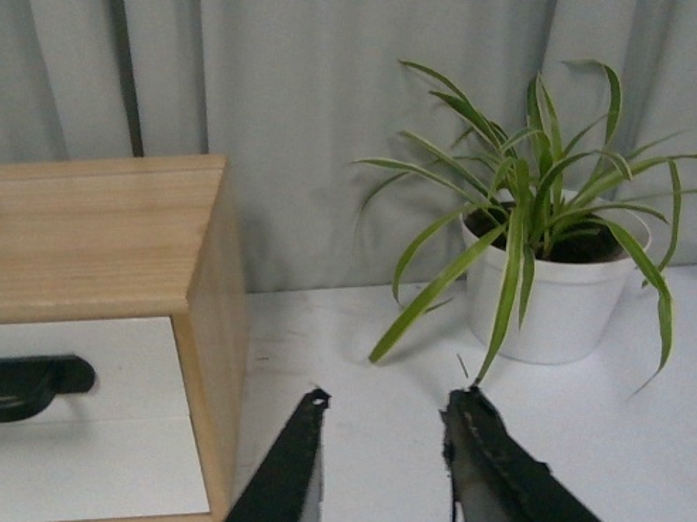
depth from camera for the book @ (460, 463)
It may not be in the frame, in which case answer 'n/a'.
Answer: n/a
